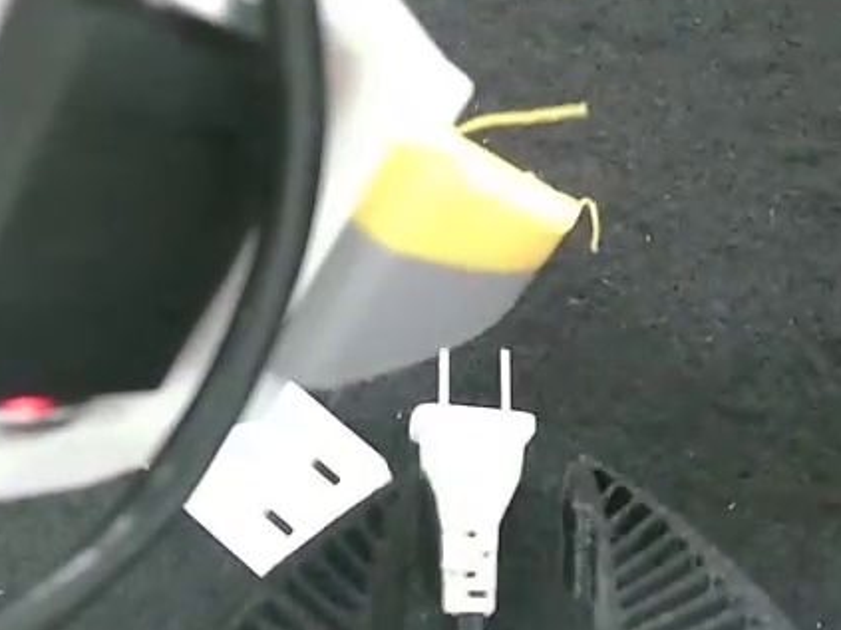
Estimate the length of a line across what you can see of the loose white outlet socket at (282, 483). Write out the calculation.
True size ≈ 3.2 cm
Opposite edges: (223, 543), (342, 424)
Size in pixels = sqrt((342 - 223)^2 + (543 - 424)^2) = 168 px
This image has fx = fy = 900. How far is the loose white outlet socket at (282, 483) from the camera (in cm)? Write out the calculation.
Distance from the camera = focal length * true size / size in pixels = 900 * 3.2 / 168 = 17.1 cm
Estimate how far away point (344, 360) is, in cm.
9.1
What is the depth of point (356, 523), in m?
0.114
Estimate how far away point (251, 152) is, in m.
0.075
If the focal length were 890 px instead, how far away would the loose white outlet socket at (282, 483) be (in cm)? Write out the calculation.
Distance from the camera = focal length * true size / size in pixels = 890 * 3.2 / 168 = 17.0 cm
